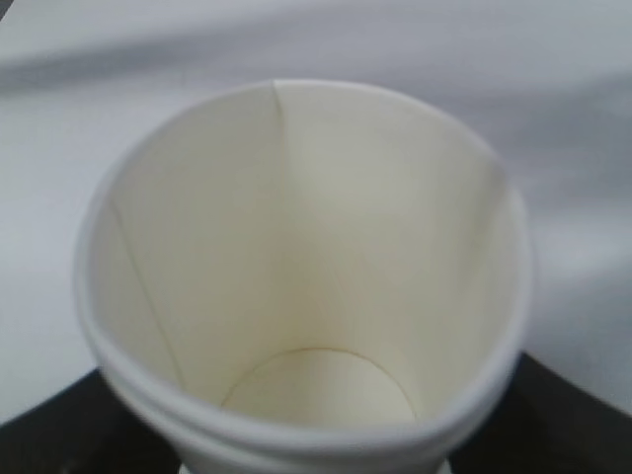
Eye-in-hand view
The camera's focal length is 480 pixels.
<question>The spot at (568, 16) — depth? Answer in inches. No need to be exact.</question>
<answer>around 15 in</answer>
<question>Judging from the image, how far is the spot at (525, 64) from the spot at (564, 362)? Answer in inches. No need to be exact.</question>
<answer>around 9 in</answer>
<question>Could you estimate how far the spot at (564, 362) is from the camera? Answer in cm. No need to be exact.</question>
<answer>around 18 cm</answer>
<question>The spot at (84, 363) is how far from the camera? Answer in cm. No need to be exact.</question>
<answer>around 21 cm</answer>
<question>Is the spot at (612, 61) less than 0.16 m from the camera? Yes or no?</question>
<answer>no</answer>
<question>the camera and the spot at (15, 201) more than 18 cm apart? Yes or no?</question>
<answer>yes</answer>
